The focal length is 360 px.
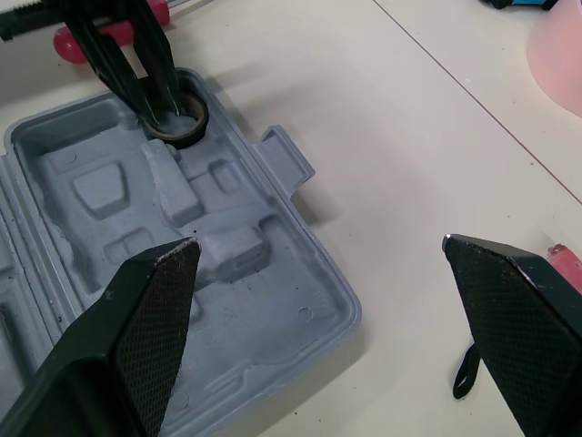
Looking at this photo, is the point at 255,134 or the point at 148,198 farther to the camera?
the point at 255,134

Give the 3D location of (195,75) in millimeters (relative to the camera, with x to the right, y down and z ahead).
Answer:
(-65, -97, 238)

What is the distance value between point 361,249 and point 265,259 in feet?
0.197

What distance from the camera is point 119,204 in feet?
0.669

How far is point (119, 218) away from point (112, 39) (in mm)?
104

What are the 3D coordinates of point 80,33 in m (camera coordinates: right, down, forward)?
(-0.118, -0.103, 0.195)

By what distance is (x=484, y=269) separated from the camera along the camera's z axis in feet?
0.269

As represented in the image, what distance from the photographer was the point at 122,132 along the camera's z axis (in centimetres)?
22.5

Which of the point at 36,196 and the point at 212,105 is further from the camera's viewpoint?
the point at 212,105

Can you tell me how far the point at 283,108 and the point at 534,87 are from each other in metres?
0.228

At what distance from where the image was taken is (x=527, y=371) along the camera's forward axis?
6.8 centimetres

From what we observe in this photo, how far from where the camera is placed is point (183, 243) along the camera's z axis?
0.093 metres

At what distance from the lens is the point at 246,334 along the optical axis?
17.9cm

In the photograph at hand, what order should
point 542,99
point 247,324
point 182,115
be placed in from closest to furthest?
point 247,324, point 182,115, point 542,99

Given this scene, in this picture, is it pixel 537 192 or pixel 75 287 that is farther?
pixel 537 192

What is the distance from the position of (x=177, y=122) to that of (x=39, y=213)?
95 millimetres

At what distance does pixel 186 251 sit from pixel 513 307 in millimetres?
76

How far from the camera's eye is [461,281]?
94 millimetres

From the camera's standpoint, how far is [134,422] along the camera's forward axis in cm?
6.1

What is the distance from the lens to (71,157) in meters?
0.213

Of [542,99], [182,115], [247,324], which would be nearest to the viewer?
[247,324]

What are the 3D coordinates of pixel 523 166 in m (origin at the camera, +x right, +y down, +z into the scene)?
(0.175, -0.040, 0.267)

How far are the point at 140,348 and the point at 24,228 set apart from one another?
164 millimetres
